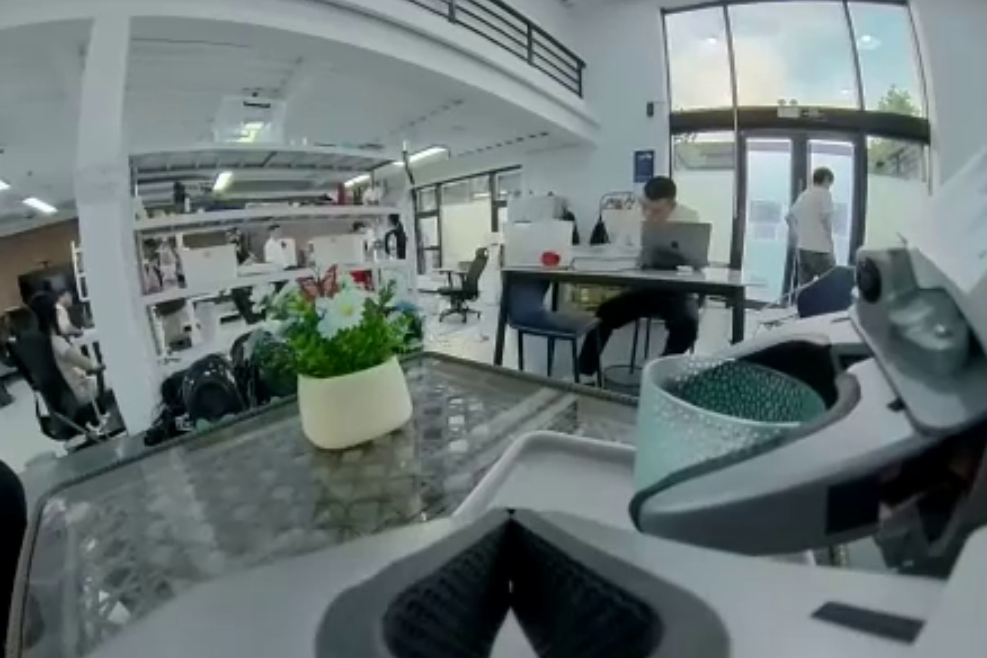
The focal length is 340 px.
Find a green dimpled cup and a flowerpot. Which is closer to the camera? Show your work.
Green dimpled cup: at (697, 427), depth ≈ 10.7 cm
Flowerpot: at (348, 411), depth ≈ 31.8 cm
Depths: 10.7 < 31.8
Closer: green dimpled cup
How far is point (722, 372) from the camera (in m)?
0.15
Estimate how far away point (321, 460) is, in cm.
31.1
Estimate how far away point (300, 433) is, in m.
0.35
